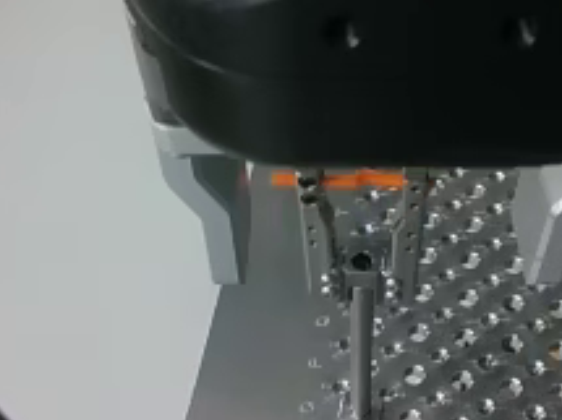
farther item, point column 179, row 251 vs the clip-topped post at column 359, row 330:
point column 179, row 251
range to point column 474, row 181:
389 mm
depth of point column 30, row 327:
373 mm
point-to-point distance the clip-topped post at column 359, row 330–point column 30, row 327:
183 mm
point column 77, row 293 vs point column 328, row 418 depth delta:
54 mm
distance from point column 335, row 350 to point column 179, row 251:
95 mm
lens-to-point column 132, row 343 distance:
362 mm
